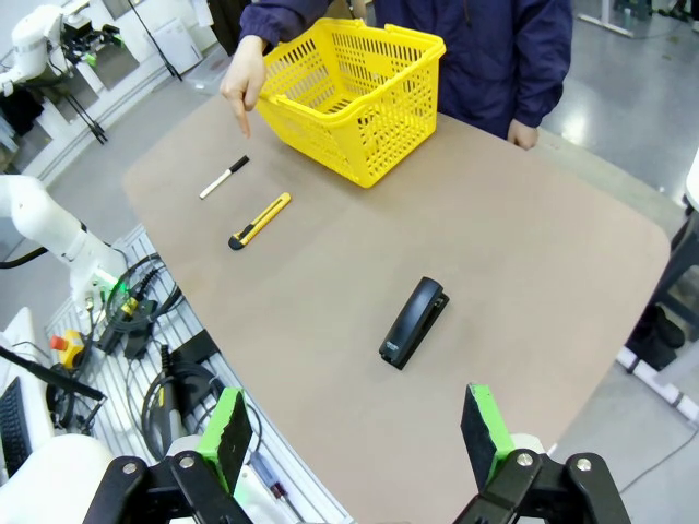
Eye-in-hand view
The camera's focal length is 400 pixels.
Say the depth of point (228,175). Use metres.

Close to 0.821 m.

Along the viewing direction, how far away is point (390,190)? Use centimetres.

Looks like 66.5 cm.

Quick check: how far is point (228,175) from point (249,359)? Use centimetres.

Around 44.0 cm, point to point.

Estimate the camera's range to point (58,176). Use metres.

It's 3.591 m away.

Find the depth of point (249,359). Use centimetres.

57.0 cm from the camera.

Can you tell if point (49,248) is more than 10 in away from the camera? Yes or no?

yes

